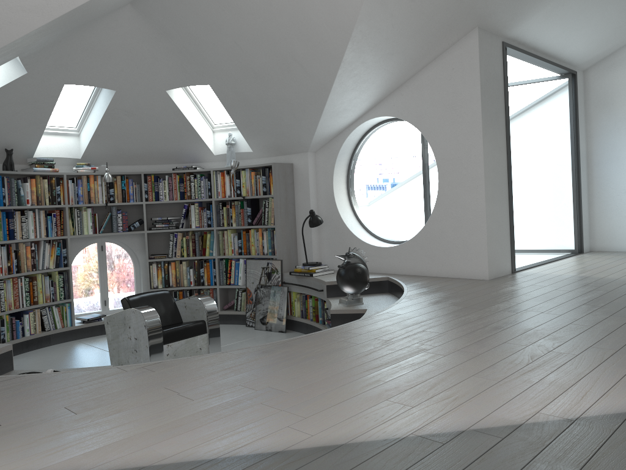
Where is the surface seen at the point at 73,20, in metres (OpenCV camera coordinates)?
(-1.80, -1.49, 4.07)

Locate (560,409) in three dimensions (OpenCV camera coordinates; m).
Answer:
(0.92, 0.71, 2.02)

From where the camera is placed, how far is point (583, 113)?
734 cm

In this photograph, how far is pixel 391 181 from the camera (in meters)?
36.4

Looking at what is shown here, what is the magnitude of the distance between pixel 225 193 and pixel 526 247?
23935 millimetres

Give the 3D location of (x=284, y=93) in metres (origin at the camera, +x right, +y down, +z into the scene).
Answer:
(-0.30, -1.32, 5.76)

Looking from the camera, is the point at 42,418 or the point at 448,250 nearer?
the point at 42,418

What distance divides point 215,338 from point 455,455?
12.8ft

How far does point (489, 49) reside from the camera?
5389mm

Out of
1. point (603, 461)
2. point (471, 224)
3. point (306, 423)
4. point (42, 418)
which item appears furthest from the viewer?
point (471, 224)

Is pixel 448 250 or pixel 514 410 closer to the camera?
pixel 514 410

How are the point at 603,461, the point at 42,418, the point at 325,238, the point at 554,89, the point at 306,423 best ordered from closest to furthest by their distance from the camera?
the point at 603,461, the point at 306,423, the point at 42,418, the point at 325,238, the point at 554,89

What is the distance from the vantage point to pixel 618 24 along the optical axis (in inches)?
249

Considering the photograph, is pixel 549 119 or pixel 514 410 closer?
pixel 514 410

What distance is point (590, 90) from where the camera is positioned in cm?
734

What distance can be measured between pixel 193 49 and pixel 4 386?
155 inches

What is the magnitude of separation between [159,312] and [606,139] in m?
6.08

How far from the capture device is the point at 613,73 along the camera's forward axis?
7137 mm

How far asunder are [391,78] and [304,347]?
345 centimetres

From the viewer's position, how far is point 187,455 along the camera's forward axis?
1.80 m

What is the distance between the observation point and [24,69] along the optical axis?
5218 millimetres

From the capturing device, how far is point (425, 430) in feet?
6.23

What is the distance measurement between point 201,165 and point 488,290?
4.36 metres
